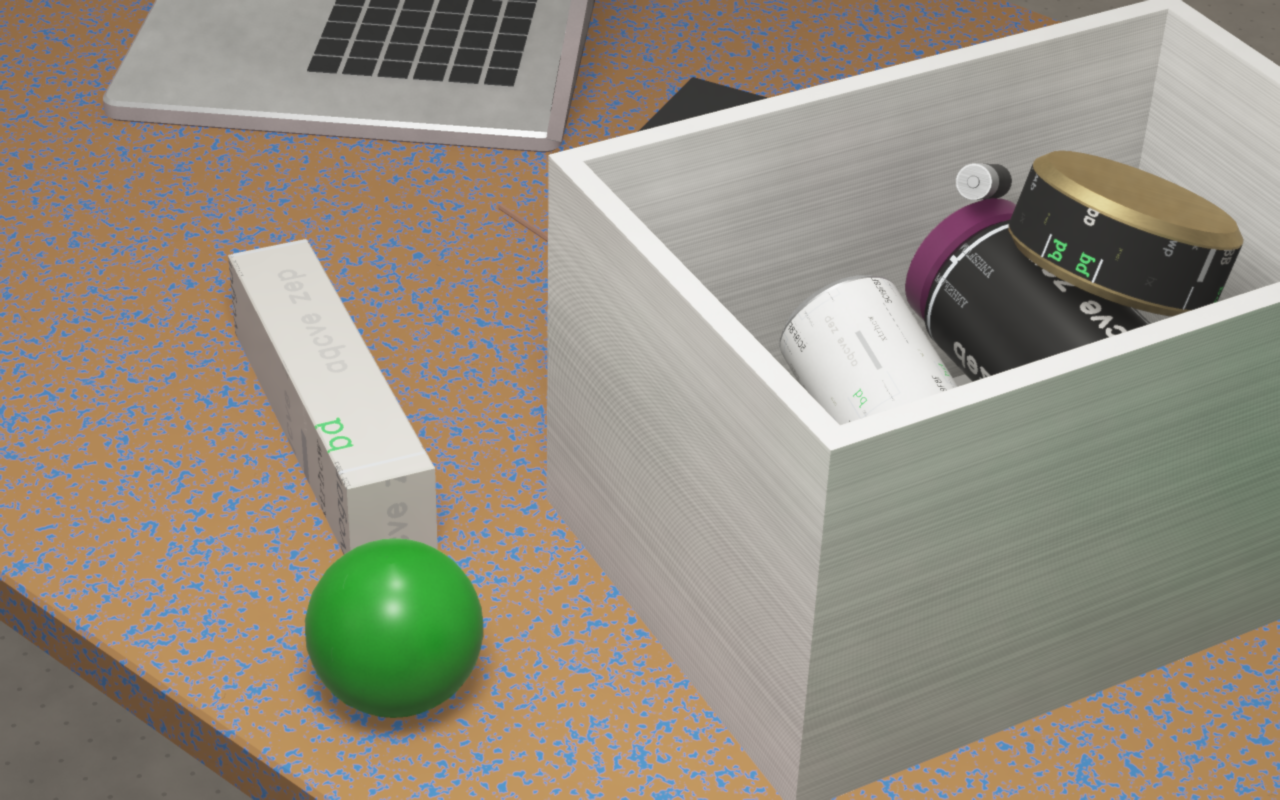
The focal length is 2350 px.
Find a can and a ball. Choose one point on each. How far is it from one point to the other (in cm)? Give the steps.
Can: pixel (1124, 233), depth ≈ 86.3 cm
Ball: pixel (394, 628), depth ≈ 84.8 cm
Gap in the image plane ≈ 30.3 cm
Depth gap = 86.3 - 84.8 = 1.5 cm
Distance = √(gap in the image plane² + depth gap²) = √(30.3² + 1.5²) = 30.3 cm
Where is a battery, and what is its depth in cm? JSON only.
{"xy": [983, 181], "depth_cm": 92.3}
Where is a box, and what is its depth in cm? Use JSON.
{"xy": [331, 399], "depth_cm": 97.2}
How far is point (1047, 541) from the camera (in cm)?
84.0
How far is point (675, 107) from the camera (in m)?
1.07
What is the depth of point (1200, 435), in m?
0.85
